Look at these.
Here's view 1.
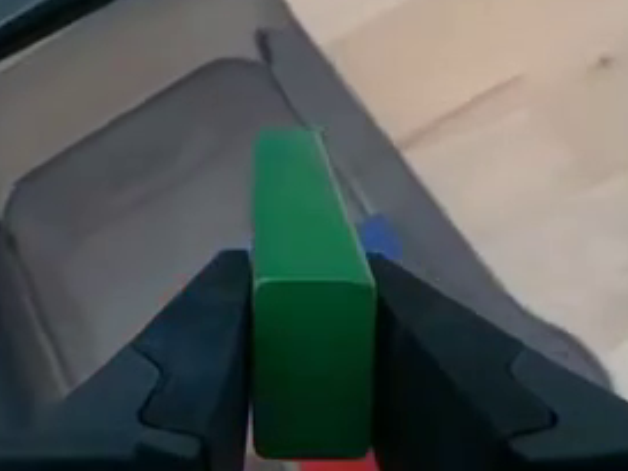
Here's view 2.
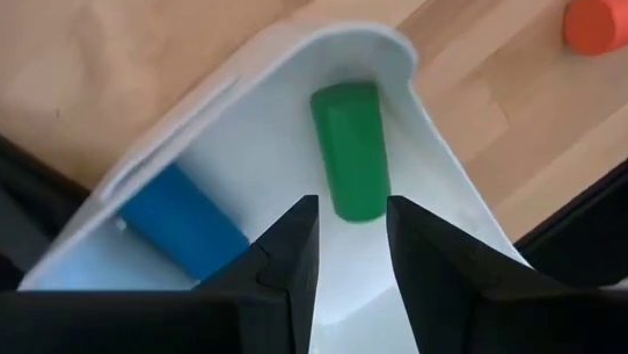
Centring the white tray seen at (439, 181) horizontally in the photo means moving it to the left.
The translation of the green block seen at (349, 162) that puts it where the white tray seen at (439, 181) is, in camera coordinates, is 5.9 cm right, 1.3 cm down and 5.3 cm forward.
